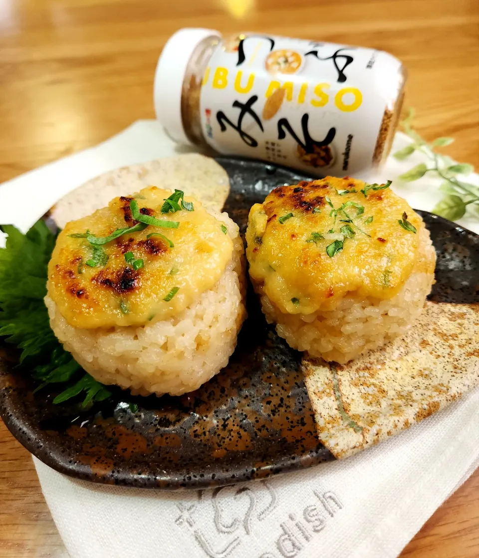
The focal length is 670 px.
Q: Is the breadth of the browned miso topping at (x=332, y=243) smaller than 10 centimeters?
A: Yes.
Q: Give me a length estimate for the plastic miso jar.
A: Approximately 10.4 centimeters.
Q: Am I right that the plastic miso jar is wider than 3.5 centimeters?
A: Yes.
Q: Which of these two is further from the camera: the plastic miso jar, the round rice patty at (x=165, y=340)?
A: The plastic miso jar.
